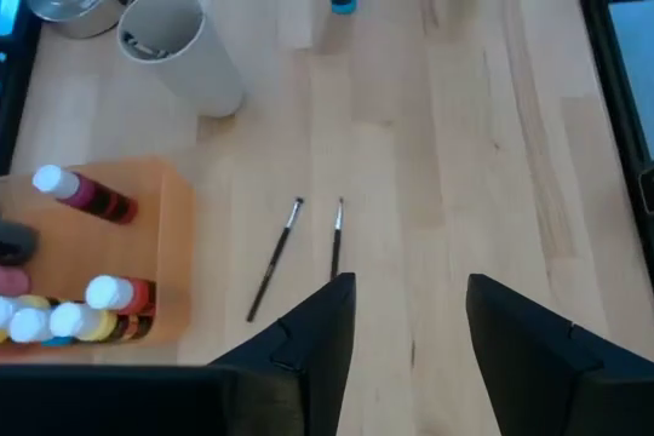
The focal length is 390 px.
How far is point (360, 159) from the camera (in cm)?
43.8
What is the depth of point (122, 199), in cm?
42.4
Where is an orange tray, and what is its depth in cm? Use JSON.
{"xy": [165, 259], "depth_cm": 36.6}
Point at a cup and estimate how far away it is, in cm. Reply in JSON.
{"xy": [182, 55], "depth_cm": 35.0}
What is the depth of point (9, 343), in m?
0.364
